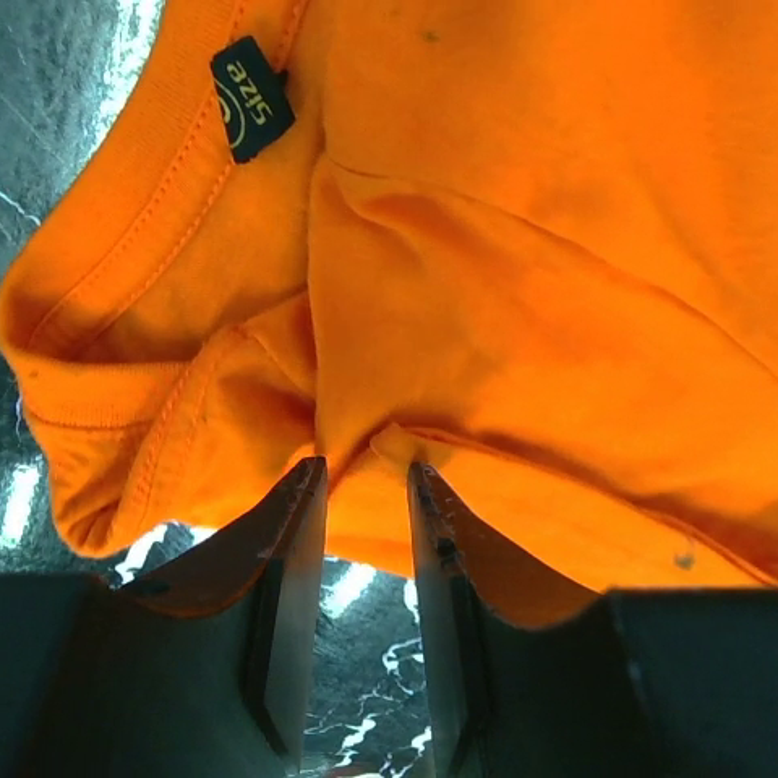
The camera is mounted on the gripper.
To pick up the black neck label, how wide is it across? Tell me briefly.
Just about 11 mm.
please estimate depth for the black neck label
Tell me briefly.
Its depth is about 106 mm.
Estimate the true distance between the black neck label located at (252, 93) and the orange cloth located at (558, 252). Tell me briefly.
~66 mm
